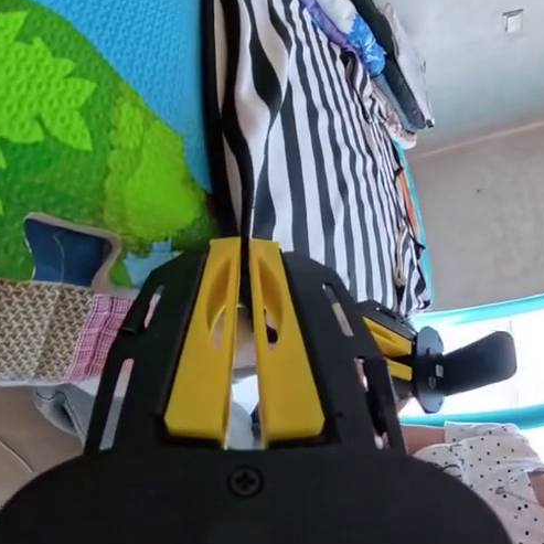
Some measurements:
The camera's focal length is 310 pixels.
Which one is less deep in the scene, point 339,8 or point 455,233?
Point 339,8.
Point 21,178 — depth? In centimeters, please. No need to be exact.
12 cm.
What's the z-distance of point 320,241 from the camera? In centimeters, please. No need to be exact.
40 cm.
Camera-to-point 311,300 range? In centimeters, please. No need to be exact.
9 cm.
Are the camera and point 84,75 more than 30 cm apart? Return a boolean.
False
